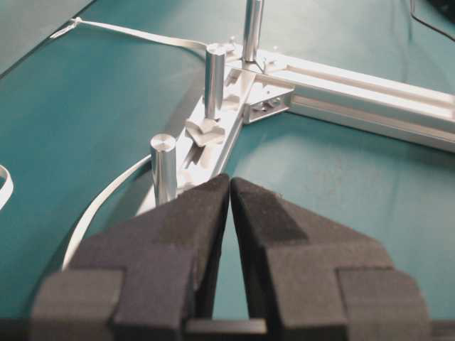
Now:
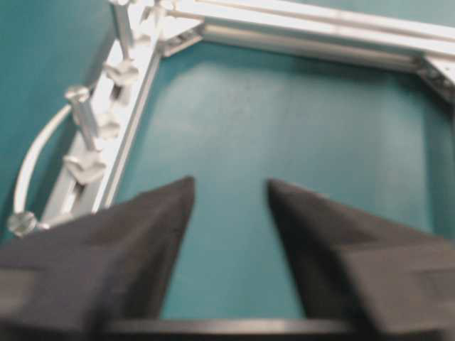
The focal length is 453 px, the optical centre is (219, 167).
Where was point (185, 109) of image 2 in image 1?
[267, 182]
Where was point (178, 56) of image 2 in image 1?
[259, 124]
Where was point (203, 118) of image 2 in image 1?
[288, 194]
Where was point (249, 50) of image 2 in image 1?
[340, 126]
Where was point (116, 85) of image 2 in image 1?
[195, 145]
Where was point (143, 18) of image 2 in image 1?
[228, 79]
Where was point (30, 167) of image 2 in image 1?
[83, 226]
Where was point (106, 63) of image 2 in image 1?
[190, 120]
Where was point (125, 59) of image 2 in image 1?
[207, 118]
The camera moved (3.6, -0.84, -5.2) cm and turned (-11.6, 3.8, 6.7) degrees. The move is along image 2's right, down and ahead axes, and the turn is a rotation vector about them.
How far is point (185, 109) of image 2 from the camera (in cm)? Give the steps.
Same point in image 1: (267, 182)
Lens distortion: small
Corrected for the turn = (267, 182) rotated by (11.6, -3.8, -6.7) degrees = (233, 86)
Parallax in x = 233 - 185 = 48 px
Pixels from centre = 233 - 219 = 14 px
Depth = (focal length · move right - pixels from centre · move ahead) / parallax = (453 · 3.6 - 14 · (-5.2)) / 48 = (1630.8 - (-72.8)) / 48 = 1703.6 / 48 = 35.5 cm
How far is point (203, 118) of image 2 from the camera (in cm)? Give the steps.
Same point in image 1: (288, 194)
Lens distortion: small
Corrected for the turn = (288, 194) rotated by (11.6, -3.8, -6.7) degrees = (255, 96)
Parallax in x = 255 - 203 = 52 px
Pixels from centre = 255 - 219 = 36 px
Depth = (focal length · move right - pixels from centre · move ahead) / parallax = (453 · 3.6 - 36 · (-5.2)) / 52 = (1630.8 - (-187.2)) / 52 = 1818 / 52 = 35.0 cm
